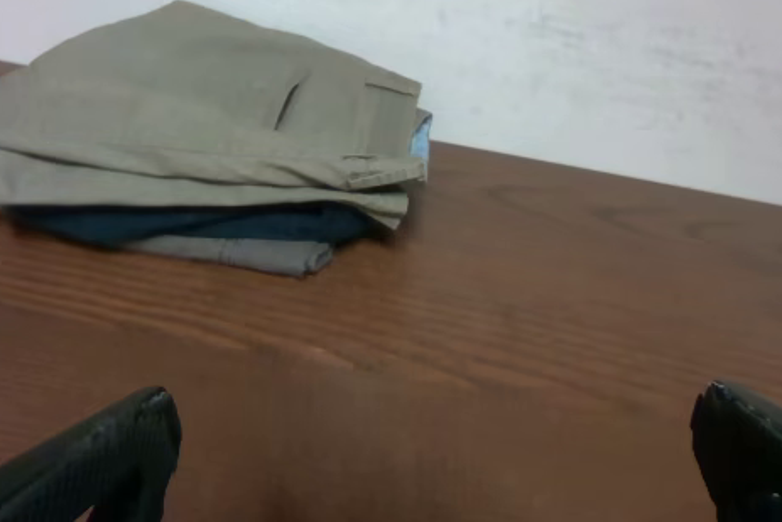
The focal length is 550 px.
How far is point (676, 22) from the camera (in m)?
0.52
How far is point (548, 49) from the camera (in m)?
0.54
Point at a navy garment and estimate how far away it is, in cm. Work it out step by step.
Pixel: (326, 223)
Edge pixels: (22, 226), (375, 223)
Size in pixels = √((375 - 22)² + (226 - 223)²) = 353 px
Actual size ≈ 24.4 cm
Depth = focal length · actual size / size in pixels = 550 · 24.4 / 353 = 38.0 cm
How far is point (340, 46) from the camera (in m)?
0.55
